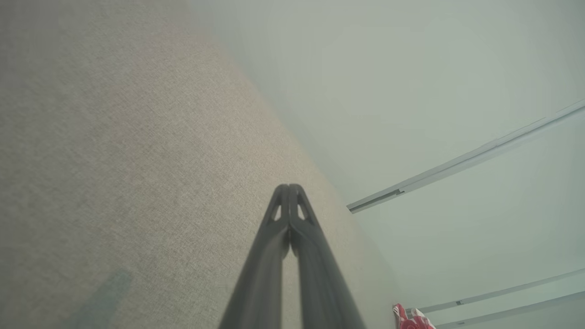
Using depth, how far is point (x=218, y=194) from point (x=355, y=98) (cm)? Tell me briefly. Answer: Straight line: 68.0 cm.
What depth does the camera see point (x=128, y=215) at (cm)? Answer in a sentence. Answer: Its depth is about 15.5 cm.
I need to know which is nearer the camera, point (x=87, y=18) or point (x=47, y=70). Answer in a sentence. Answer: Pretty sure it's point (x=47, y=70).
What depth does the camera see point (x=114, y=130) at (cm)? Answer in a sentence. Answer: It's 17.0 cm away.
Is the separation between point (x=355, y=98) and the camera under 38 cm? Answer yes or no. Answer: no
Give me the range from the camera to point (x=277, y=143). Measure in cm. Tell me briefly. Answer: 39.8 cm from the camera.
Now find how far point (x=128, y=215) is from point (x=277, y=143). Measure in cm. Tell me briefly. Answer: Approximately 27.2 cm.
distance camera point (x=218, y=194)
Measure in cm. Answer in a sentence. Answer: It's roughly 22.7 cm from the lens.
